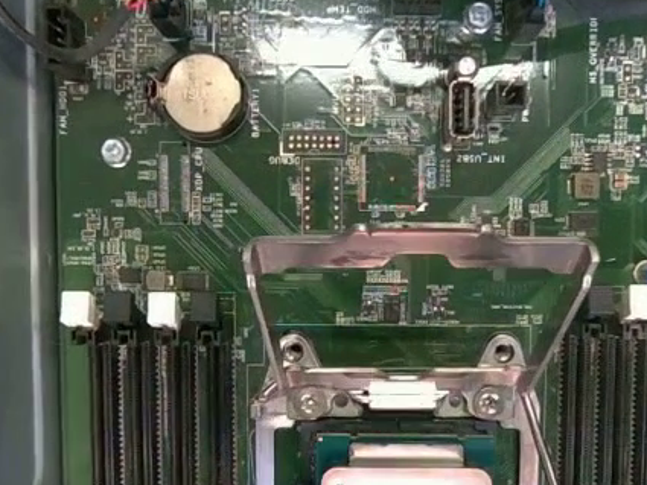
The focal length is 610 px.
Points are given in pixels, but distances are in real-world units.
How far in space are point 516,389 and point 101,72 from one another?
0.14 meters

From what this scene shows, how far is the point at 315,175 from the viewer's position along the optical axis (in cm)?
16.3

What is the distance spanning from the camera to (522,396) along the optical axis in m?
0.16

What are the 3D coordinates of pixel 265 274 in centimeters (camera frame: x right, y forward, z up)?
(-1.5, 16.4, -0.9)

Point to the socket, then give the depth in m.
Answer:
(290, 470), 0.158 m

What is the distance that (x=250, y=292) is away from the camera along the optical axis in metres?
0.16

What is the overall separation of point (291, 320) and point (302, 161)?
4.2cm

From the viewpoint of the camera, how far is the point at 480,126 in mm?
161

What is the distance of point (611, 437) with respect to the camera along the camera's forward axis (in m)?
0.15

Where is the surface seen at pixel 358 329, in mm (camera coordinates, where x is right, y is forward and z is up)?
(9, 161, -23)

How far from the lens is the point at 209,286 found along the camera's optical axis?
0.537 ft

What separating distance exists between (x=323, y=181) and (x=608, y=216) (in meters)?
0.08

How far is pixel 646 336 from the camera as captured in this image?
152mm

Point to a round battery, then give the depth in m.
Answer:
(207, 90), 0.159 m

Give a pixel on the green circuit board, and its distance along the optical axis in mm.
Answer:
[343,164], 163 mm

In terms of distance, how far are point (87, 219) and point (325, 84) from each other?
0.07 m

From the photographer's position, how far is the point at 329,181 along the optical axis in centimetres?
16.3

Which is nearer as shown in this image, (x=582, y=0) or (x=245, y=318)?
(x=582, y=0)
